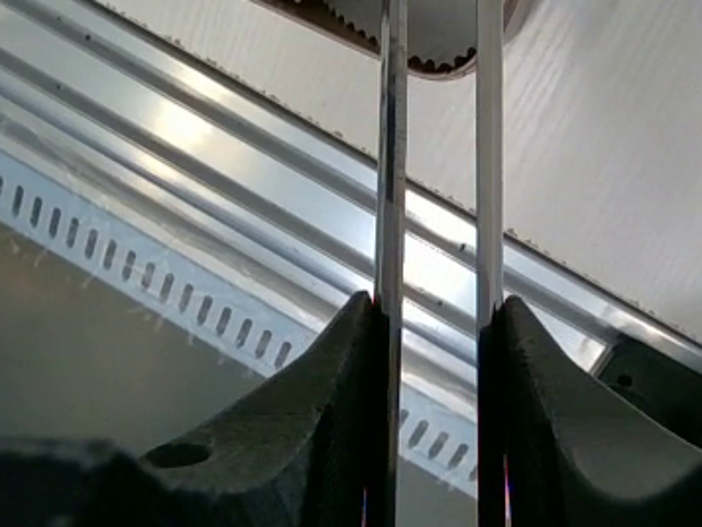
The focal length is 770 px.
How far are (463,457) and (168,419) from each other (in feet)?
0.529

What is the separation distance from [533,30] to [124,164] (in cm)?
20.2

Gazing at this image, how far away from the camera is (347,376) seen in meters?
0.103

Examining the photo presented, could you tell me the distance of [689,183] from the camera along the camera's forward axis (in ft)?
0.931

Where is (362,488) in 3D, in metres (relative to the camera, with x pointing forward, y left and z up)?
(0.113, -0.002, -0.032)

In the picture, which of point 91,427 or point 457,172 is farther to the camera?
point 91,427

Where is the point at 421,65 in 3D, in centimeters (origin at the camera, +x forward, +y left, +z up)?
(25.9, -2.4, 6.8)

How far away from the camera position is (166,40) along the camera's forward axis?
1.123 ft

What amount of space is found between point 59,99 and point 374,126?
15.4cm

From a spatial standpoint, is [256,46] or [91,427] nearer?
[256,46]

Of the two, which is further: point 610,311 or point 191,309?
point 191,309

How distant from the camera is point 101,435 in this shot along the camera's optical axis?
450 mm

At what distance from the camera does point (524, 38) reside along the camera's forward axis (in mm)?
283

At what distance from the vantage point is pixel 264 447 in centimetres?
8.1

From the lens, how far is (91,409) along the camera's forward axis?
446 mm

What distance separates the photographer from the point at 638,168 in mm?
288

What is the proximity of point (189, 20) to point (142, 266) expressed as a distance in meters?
0.126

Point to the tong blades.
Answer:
[394, 40]
